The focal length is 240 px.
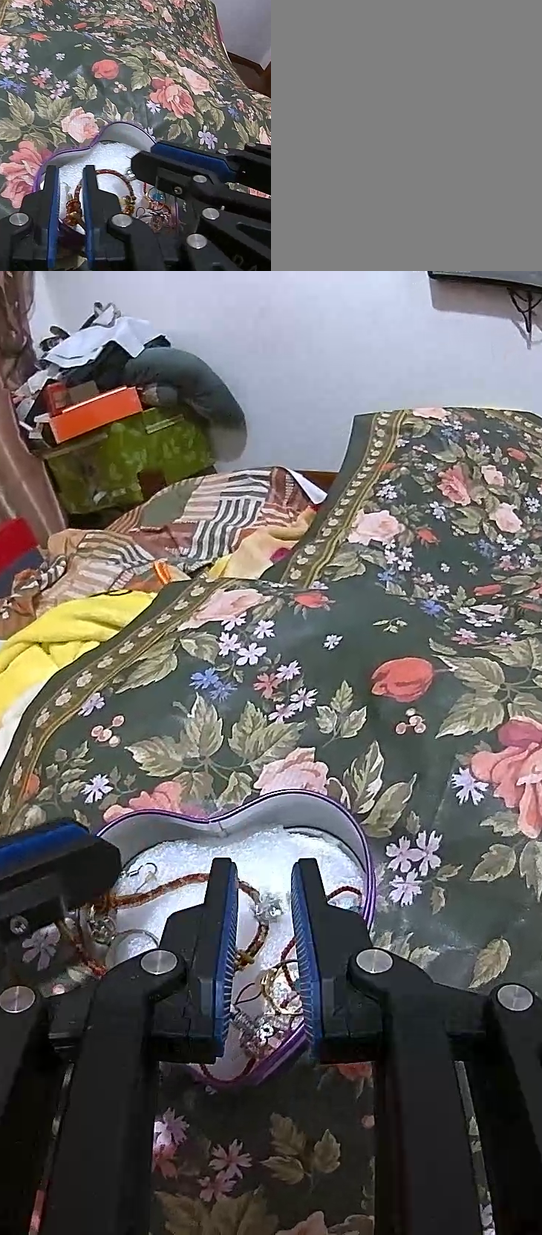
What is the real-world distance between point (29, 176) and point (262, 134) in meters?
0.305

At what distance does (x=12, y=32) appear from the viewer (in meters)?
0.240

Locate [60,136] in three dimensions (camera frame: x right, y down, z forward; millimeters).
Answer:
(-61, 2, 193)

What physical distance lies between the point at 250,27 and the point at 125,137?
2.144 m

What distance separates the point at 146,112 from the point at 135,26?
26.1cm

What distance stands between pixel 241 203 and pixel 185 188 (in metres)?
0.031

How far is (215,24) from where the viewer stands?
2.617 feet

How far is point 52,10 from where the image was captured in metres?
0.418

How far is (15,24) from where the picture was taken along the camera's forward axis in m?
0.345

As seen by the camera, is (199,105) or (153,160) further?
(199,105)

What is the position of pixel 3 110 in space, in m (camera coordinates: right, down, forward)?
(-0.108, -0.019, 0.177)

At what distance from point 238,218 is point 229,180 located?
50 millimetres

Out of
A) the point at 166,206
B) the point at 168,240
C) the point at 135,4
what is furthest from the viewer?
the point at 135,4

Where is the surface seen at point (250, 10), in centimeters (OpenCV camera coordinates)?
(102.3, -97.2, 167.3)

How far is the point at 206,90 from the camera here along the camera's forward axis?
31.2cm

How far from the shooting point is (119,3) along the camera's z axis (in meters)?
0.520

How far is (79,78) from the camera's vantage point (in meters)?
0.232

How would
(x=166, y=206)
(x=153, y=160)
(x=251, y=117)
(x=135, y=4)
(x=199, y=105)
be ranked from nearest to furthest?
(x=153, y=160), (x=166, y=206), (x=199, y=105), (x=251, y=117), (x=135, y=4)

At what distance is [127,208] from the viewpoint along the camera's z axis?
161 millimetres

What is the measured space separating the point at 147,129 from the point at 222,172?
10.7 cm

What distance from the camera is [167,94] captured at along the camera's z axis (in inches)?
10.05

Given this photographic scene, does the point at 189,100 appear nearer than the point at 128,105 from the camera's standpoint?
No
